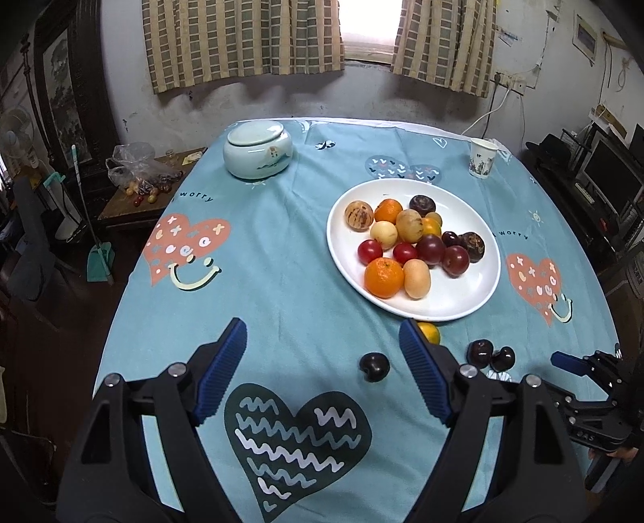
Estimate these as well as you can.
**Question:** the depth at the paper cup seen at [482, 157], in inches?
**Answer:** 17.2

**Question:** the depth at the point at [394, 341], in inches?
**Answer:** 10.0

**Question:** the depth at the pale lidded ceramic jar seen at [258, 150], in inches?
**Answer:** 15.4

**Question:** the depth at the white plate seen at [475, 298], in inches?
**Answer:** 10.6

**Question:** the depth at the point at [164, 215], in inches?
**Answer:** 14.4

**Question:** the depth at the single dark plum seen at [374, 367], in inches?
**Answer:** 8.7

